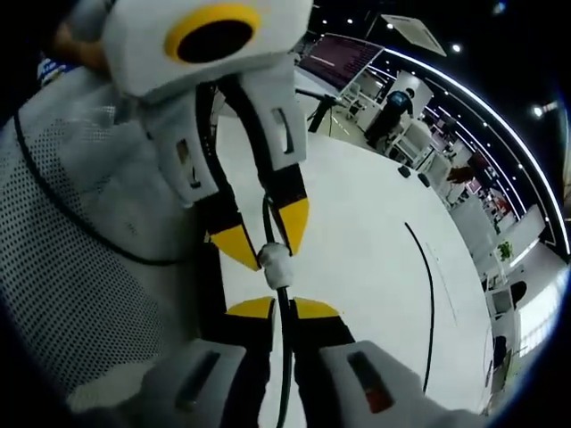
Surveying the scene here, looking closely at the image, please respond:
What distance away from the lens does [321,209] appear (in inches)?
14.10

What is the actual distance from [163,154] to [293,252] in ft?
0.332

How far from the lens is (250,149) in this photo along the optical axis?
1.285ft

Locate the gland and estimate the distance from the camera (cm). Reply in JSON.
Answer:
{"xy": [274, 262], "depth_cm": 11.6}

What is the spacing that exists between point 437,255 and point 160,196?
0.725 metres

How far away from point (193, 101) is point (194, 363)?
0.101m

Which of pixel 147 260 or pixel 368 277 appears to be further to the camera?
pixel 368 277

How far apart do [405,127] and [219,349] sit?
10.625ft

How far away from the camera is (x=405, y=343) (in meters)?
0.232

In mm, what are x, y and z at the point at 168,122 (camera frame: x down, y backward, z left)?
(-42, -65, 52)

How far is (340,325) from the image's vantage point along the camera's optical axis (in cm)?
7.4

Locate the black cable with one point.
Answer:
(287, 357)

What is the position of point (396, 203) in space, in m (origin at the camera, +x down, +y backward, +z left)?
(-0.039, -0.511, -0.345)

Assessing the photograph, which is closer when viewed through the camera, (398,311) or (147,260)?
(147,260)

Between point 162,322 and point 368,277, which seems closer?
point 162,322

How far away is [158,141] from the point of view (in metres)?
0.069

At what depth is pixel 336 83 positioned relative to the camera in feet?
1.518

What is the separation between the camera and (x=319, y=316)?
83 mm

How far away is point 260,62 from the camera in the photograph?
5.9 cm
